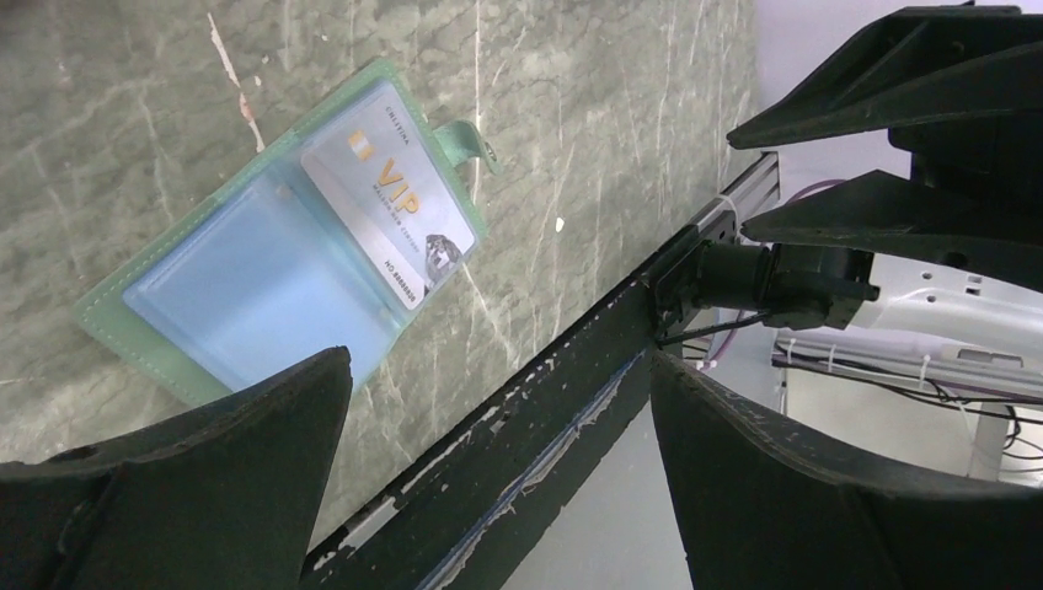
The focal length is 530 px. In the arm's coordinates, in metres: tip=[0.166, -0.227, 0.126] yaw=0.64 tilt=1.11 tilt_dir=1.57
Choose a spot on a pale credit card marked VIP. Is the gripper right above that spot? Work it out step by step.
Pale credit card marked VIP: at (391, 212)
Where the gripper would land: (305, 325)
Offset right in the picture ≈ 0.041 m
Offset up in the picture ≈ 0.048 m
Picture right, in the arm's axes = (cos(yaw), sin(yaw)) = (cos(0.64), sin(0.64)) = (0.802, 0.597)
Picture up, in the arm's axes = (-sin(yaw), cos(yaw)) = (-0.597, 0.802)
Move = offset right * picture right + offset up * picture up = 0.041 * (0.802, 0.597) + 0.048 * (-0.597, 0.802) = (0.004, 0.063) m
Goal = tip + move = (0.166, -0.227) + (0.004, 0.063) = (0.170, -0.164) m
Distance to move = sqrt(0.004^2 + 0.063^2) = 0.063 m
Lined up (within 0.02 m)? 0.063 >= 0.02, so no
